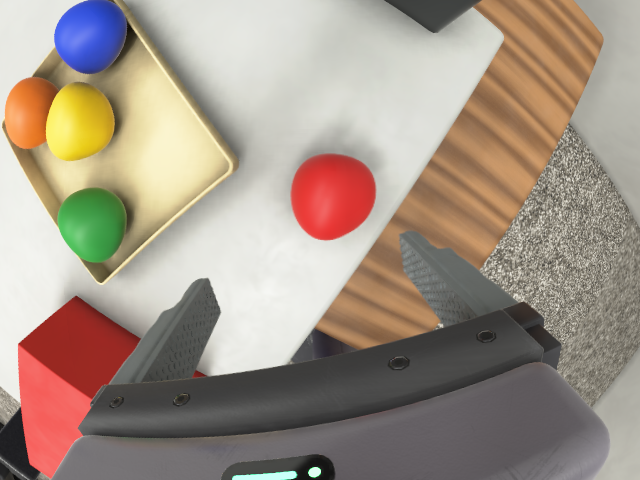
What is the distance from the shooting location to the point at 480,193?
19.67 inches

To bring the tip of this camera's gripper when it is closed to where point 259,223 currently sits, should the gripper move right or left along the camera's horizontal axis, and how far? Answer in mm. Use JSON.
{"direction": "left", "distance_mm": 56}

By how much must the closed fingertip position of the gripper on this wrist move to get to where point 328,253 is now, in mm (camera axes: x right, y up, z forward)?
(17, 5, 171)

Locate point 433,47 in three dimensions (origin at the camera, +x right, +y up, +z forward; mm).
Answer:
(121, 204, 293)

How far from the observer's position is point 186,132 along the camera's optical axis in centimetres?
30.8

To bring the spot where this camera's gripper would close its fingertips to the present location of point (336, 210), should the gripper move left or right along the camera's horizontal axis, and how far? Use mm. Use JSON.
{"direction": "right", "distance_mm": 21}

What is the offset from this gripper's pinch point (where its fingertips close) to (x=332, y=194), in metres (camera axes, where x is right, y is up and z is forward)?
(0.018, 0.056, 0.075)

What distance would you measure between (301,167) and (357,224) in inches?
2.79

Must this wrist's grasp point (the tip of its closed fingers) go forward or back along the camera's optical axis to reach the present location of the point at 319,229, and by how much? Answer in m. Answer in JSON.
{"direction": "forward", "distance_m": 0.090}

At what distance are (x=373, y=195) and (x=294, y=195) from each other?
0.229 ft

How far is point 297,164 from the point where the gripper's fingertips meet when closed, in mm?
172

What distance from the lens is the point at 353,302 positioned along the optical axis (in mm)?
548

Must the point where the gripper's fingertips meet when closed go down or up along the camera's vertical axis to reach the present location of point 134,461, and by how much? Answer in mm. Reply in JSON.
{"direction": "down", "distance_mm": 23}

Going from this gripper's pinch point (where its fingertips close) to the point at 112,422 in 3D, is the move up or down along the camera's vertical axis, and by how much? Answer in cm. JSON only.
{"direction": "down", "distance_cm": 2.4}

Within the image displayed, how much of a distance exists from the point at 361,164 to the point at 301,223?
0.07 m

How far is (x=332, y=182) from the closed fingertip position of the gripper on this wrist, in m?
0.10

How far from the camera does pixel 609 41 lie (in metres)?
0.59

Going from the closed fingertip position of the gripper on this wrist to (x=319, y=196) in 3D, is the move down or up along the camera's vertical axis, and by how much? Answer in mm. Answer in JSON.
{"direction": "up", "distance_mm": 55}

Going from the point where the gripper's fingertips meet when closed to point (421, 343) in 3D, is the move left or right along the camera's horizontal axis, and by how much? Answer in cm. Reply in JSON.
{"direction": "right", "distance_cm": 3.1}

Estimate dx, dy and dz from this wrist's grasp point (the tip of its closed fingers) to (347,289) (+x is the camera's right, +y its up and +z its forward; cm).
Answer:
(5.4, -6.2, 35.6)
